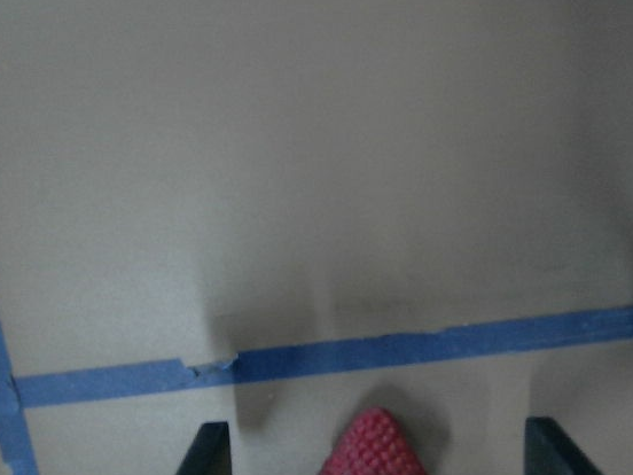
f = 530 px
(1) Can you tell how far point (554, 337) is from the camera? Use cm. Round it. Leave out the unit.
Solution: 15
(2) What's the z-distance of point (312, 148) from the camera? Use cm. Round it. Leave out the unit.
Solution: 14
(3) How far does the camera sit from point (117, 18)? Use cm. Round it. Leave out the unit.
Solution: 14
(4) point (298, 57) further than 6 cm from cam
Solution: Yes.
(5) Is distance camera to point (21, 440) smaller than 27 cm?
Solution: Yes.
